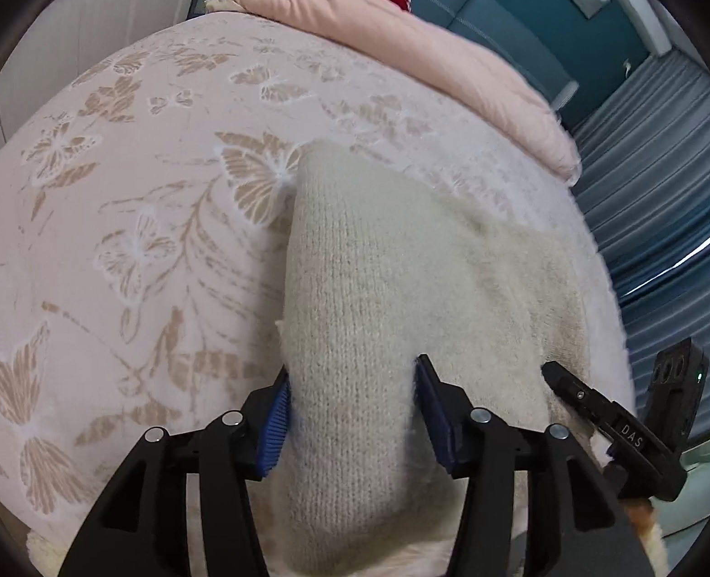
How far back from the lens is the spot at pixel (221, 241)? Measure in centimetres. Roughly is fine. 19 cm from the camera.
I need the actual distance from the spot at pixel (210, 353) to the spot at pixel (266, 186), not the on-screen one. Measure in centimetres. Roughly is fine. It comes to 15 cm.
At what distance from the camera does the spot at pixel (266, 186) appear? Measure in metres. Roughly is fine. Depth: 0.23 m.
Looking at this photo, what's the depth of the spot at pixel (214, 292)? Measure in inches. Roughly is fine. It's 7 in away.
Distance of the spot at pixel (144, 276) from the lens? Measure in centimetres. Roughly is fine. Roughly 15 cm from the viewpoint.
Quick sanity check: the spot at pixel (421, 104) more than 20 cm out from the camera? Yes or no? yes
